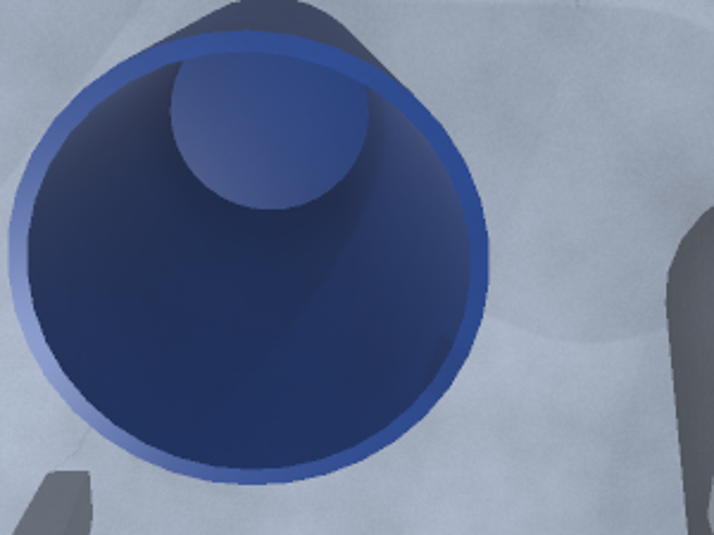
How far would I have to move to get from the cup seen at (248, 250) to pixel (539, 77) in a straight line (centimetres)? The real-world distance between the cup seen at (248, 250) and pixel (539, 77) is approximately 8.0 cm.
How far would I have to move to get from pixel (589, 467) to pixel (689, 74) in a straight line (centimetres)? The real-world distance between pixel (589, 467) and pixel (689, 74) is approximately 10.5 cm.
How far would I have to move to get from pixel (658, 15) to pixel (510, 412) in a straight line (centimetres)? The real-world distance between pixel (658, 15) and pixel (510, 412) is approximately 10.5 cm.
